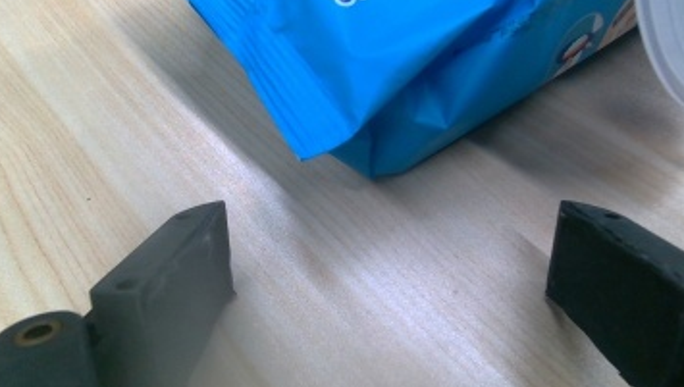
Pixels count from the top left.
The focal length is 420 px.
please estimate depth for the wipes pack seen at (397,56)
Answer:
I'd estimate 8.1 cm.
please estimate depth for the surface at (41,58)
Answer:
I'd estimate 14.7 cm.
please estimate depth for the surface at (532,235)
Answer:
I'd estimate 10.8 cm.
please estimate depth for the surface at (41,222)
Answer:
I'd estimate 11.5 cm.
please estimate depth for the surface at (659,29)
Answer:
I'd estimate 8.1 cm.
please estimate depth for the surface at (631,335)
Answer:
I'd estimate 6.8 cm.
